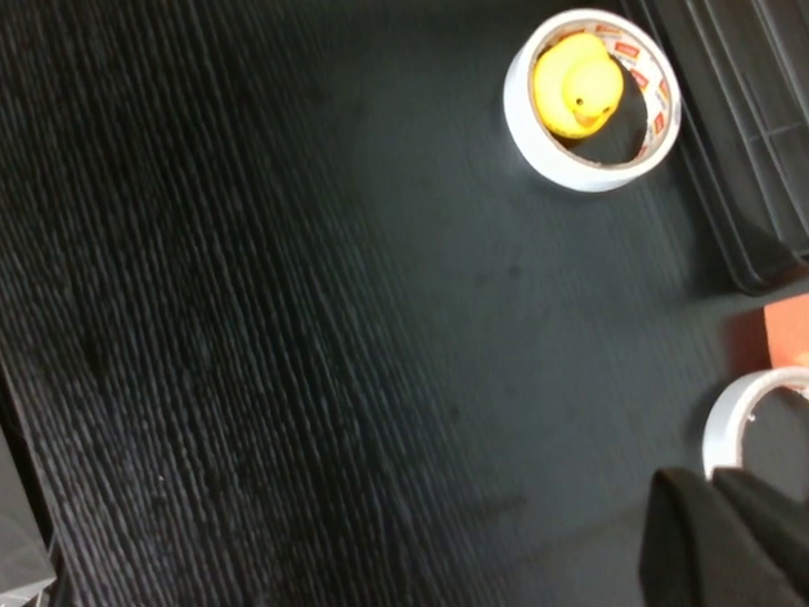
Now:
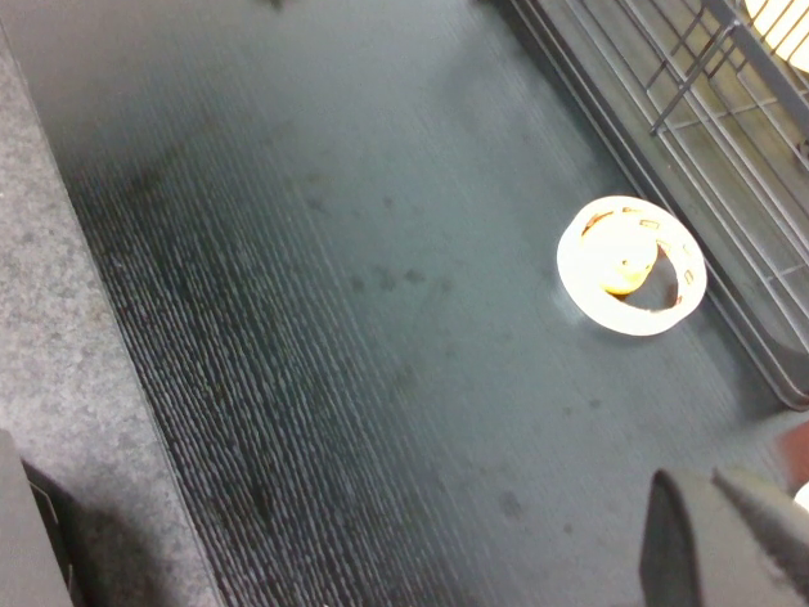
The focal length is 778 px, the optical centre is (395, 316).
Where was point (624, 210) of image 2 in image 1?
[598, 28]
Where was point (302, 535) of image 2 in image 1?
[141, 398]
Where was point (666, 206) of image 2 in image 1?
[652, 29]
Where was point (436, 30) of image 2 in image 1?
out of view
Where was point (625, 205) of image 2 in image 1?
[600, 22]
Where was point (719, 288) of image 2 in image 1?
[693, 141]
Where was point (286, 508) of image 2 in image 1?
[124, 366]
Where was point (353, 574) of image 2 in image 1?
[197, 444]
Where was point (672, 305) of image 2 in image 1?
[631, 157]
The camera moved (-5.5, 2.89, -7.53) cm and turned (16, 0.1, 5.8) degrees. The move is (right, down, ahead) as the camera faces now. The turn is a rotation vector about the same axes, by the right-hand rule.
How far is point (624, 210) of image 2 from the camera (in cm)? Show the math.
Same point in image 1: (598, 28)
Lens distortion: small
Without the rotation = (598, 28) rotated by (-16, -0.1, -5.8) degrees = (566, 240)
Parallax in x = 566 − 624 = -58 px
Pixels from centre = 566 − 395 = 171 px
Depth = (focal length × move right − pixels from centre × move ahead) ÷ parallax = (778 × (-5.5) − 171 × (-7.53)) ÷ (-58) = (-4279 − (-1287.63)) ÷ (-58) = -2991.37 ÷ (-58) = 51.6 cm
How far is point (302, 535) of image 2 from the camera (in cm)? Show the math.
Same point in image 1: (141, 398)
Lens distortion: small
Without the rotation = (141, 398) rotated by (-16, -0.1, -5.8) degrees = (142, 659)
Parallax in x = 142 − 302 = -160 px
Pixels from centre = 142 − 395 = -253 px
Depth = (focal length × move right − pixels from centre × move ahead) ÷ parallax = (778 × (-5.5) − (-253) × (-7.53)) ÷ (-160) = (-4279 − 1905.09) ÷ (-160) = -6184.09 ÷ (-160) = 38.7 cm
